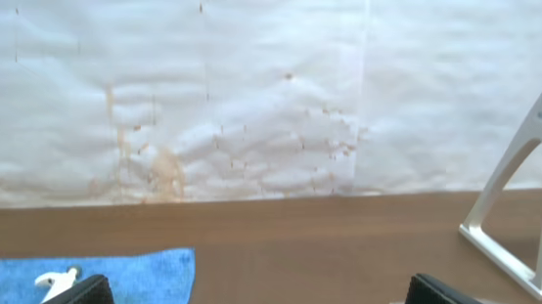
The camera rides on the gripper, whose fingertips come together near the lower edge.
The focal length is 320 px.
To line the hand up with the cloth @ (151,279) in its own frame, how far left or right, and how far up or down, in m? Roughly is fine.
To center the cloth @ (151,279) on the tool axis, the gripper moves 0.16 metres left and 0.25 metres down.
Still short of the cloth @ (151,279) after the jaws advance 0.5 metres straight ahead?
no
